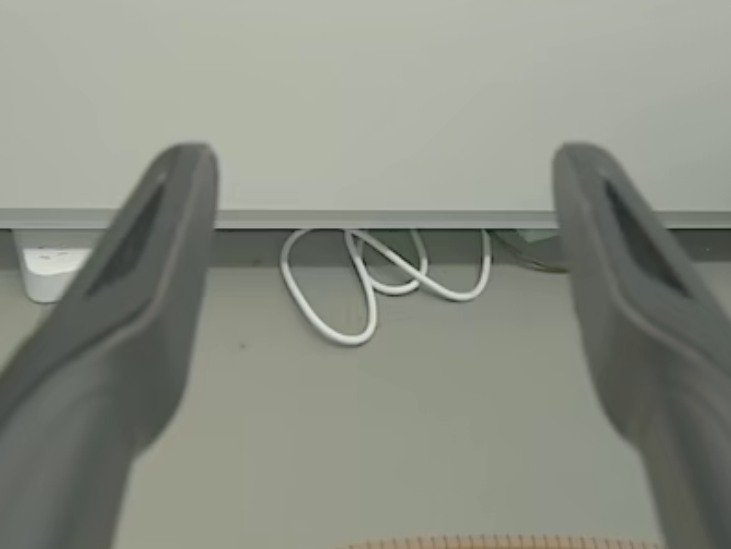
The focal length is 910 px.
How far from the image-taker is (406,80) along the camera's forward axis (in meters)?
0.70

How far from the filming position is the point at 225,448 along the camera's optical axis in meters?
0.69

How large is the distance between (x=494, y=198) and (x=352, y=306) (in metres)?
0.16

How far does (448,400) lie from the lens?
0.75 m

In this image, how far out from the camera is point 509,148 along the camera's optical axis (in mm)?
761

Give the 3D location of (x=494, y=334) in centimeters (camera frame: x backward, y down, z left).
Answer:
(-81.0, 5.0, -11.3)

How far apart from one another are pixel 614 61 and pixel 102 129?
41.4cm

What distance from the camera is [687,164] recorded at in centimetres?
79.8

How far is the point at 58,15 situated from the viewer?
633mm

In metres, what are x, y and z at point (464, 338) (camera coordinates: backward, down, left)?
(-0.804, 0.053, -0.086)

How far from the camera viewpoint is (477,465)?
2.309ft

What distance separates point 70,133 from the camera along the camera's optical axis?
27.59 inches

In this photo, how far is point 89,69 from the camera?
0.67 metres

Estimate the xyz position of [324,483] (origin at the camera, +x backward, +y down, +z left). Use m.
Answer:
(-0.679, 0.145, 0.028)
